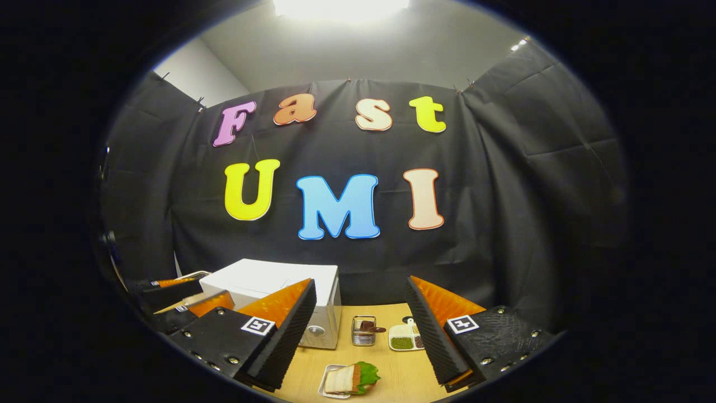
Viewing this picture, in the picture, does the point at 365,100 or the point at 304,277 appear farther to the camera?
the point at 365,100

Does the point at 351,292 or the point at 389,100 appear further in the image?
the point at 389,100

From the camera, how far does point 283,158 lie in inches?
29.22

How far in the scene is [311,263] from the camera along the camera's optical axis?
719mm

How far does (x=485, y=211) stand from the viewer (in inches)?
27.50

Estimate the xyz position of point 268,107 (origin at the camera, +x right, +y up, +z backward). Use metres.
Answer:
(-0.501, 0.614, -0.754)

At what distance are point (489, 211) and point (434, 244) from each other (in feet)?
1.084

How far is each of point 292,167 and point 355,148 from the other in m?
0.301

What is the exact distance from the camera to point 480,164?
73.9cm

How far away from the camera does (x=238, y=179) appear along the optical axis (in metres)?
0.713

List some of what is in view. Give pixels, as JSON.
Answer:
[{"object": "table", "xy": [391, 370]}]

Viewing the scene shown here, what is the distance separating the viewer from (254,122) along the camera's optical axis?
740mm

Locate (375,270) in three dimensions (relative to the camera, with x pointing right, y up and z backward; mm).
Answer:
(70, -321, -725)

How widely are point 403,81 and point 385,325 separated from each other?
140.9cm

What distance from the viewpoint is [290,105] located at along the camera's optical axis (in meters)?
0.765

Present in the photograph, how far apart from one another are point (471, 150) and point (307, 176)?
0.830 m

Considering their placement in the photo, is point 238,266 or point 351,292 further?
point 351,292

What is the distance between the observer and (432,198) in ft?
2.524
